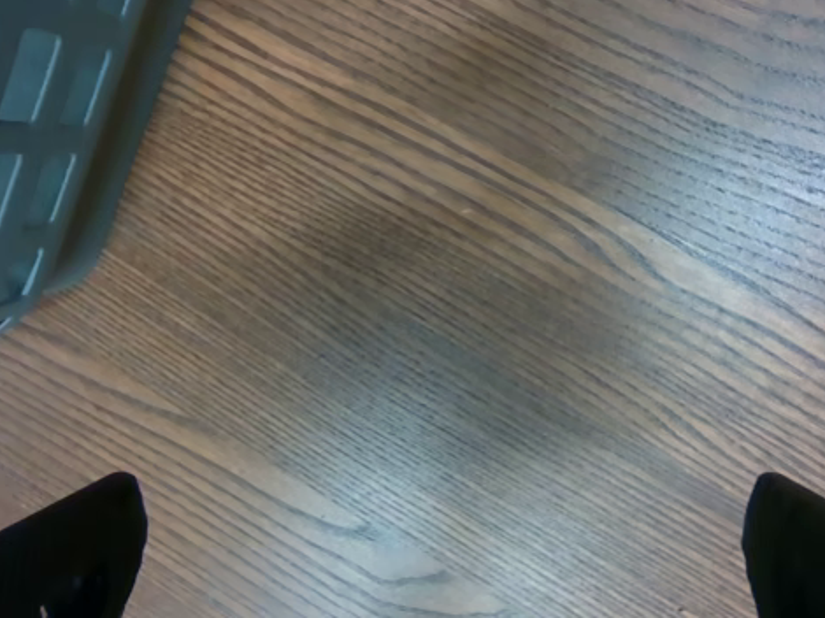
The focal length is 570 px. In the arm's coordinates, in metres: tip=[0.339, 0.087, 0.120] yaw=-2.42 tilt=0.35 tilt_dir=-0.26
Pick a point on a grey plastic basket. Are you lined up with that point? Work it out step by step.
Grey plastic basket: pixel (18, 67)
Spot straight below the gripper: (501, 337)
Offset right in the picture ≈ -0.133 m
Offset up in the picture ≈ 0.088 m
Picture right, in the arm's axes = (cos(yaw), sin(yaw)) = (cos(-2.42), sin(-2.42)) = (-0.751, -0.661)
Picture up, in the arm's axes = (-sin(yaw), cos(yaw)) = (0.661, -0.751)
Move = offset right · picture right + offset up · picture up = -0.133 · (-0.751, -0.661) + 0.088 · (0.661, -0.751) = (0.158, 0.022) m
New position = tip + move = (0.339, 0.087) + (0.158, 0.022) = (0.497, 0.109) m
Length of the move = √(0.158² + 0.022²) = 0.160 m
Lined up (within 0.02 m)? 0.160 ≥ 0.02, so no
